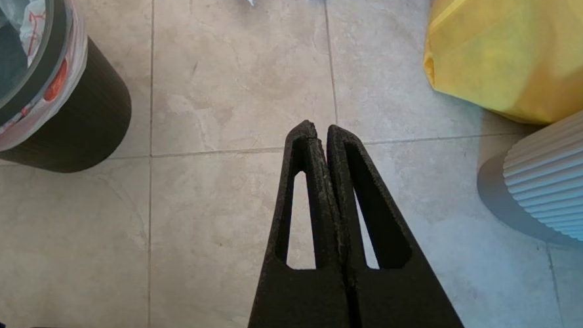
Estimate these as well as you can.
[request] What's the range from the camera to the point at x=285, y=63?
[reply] 70.1 cm
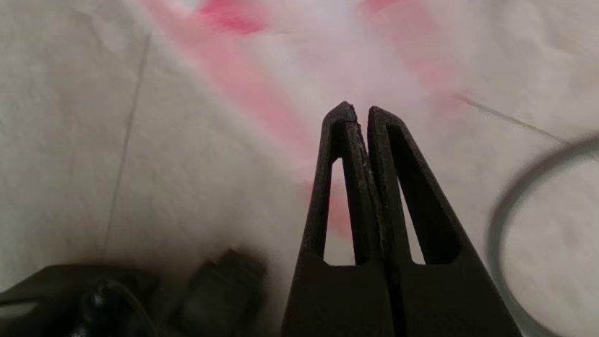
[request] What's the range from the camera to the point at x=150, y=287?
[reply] 57.7 cm
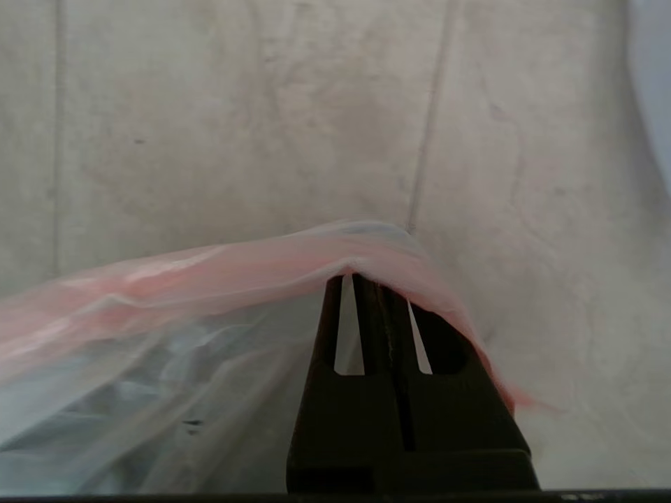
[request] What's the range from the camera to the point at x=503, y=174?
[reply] 30.0 cm
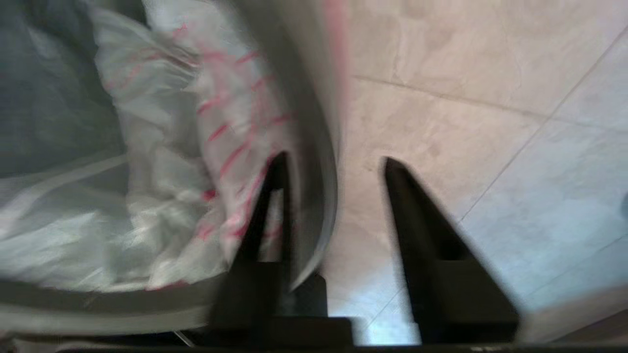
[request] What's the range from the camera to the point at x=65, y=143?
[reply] 18.9 cm
